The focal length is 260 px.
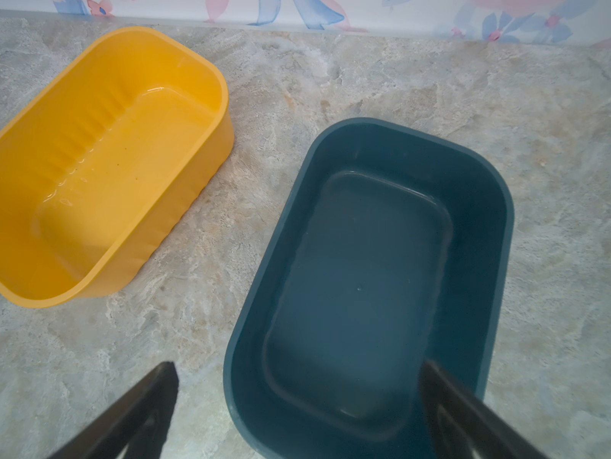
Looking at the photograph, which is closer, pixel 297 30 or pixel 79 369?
pixel 79 369

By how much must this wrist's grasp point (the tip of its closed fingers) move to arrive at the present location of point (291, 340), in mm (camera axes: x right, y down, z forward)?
(-10, 44, 139)

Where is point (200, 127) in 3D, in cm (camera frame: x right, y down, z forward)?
(-12.0, -10.9, 29.0)

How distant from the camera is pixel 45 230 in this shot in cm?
25.7

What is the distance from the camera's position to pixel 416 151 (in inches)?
8.94

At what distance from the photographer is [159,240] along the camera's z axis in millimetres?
249

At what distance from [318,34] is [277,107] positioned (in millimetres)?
116

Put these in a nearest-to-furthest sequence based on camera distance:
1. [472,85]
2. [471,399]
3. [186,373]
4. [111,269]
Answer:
[471,399] → [111,269] → [186,373] → [472,85]

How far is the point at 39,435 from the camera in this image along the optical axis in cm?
22.0

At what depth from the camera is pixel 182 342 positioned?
0.238 meters

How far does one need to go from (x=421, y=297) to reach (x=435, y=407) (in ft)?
0.555

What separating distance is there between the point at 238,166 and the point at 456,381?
0.857ft

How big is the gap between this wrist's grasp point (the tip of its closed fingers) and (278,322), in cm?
14.8

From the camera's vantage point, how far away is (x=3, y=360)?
9.29 inches

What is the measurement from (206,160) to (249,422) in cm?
20.1

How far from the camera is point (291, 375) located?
8.88 inches

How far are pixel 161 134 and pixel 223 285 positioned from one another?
17.9 cm

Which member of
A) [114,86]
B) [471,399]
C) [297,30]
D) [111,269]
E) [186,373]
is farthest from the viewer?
[297,30]

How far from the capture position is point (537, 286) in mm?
248

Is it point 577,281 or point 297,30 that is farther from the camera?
point 297,30

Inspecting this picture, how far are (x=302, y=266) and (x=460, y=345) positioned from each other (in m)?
0.140

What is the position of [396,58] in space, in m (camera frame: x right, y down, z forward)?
(0.112, -0.197, 0.319)

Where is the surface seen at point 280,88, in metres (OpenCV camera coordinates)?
(-0.032, -0.160, 0.310)

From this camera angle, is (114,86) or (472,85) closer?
(114,86)

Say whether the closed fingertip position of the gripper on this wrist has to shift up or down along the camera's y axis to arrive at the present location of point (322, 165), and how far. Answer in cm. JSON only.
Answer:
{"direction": "up", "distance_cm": 10.6}

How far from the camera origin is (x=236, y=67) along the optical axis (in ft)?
1.050

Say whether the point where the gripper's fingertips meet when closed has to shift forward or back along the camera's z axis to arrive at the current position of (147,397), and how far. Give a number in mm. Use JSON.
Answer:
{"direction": "back", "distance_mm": 19}
